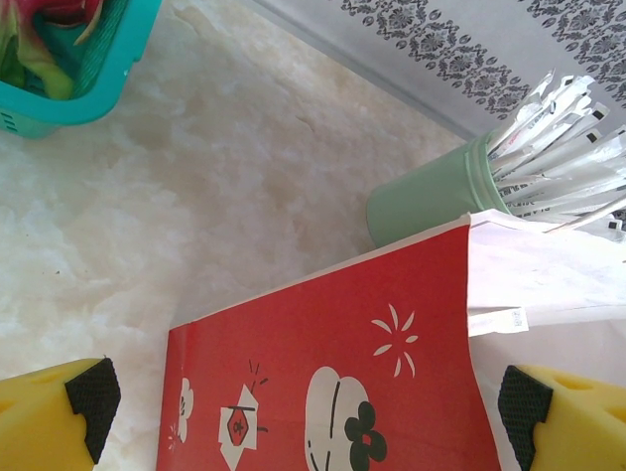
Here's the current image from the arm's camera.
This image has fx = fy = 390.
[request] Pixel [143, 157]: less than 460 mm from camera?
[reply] Yep.
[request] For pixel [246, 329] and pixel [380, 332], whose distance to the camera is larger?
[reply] Pixel [246, 329].
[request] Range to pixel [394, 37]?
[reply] About 519 mm.
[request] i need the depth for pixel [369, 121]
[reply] About 512 mm.
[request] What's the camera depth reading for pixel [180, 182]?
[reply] About 340 mm.
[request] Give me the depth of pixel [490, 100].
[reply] About 619 mm.
